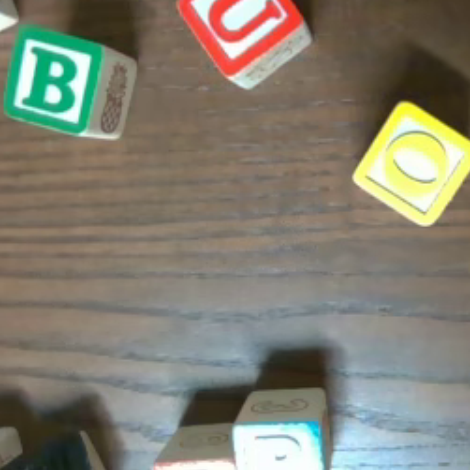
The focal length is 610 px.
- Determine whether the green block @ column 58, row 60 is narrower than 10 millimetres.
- No
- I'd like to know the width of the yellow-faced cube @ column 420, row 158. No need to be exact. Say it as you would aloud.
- Twenty-nine millimetres
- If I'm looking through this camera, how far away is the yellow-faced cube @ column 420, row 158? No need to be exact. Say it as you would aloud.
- One hundred eighty-eight millimetres
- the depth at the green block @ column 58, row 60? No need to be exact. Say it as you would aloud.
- One hundred ninety-four millimetres
